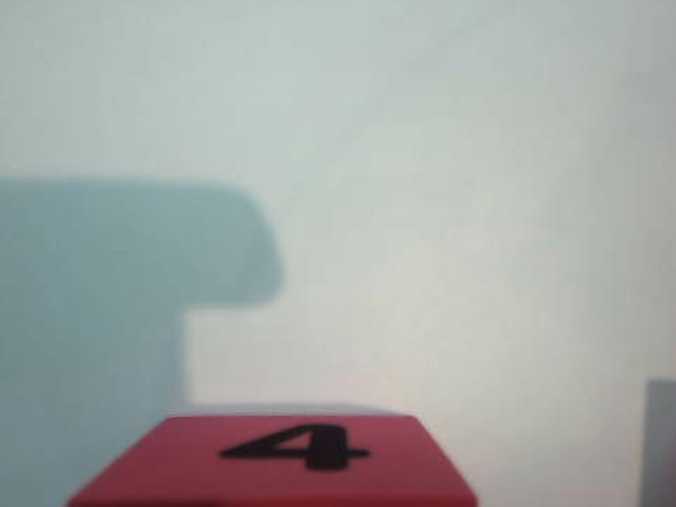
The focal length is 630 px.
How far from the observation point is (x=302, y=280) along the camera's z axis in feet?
0.432

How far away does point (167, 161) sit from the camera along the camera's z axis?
13.2cm

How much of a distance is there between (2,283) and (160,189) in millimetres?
36

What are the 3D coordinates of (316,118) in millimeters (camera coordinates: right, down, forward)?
(-5, -28, 134)

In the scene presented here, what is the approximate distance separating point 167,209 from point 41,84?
36 millimetres

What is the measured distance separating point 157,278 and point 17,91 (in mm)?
47

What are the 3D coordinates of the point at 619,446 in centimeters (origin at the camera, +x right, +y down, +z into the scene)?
(5.9, 4.1, 13.3)

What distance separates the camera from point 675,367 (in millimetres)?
134

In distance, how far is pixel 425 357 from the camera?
0.132 m

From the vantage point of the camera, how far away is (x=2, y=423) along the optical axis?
0.417 ft

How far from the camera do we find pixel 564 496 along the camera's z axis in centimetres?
13.2

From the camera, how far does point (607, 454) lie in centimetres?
13.3

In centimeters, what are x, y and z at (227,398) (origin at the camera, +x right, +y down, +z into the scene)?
(-2.2, 3.0, 13.0)

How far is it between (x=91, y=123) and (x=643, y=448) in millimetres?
133

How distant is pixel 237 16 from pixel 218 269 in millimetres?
53

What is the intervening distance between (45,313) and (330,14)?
0.085 meters

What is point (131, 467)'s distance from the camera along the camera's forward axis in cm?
9.5

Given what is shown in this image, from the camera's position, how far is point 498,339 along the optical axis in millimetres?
133
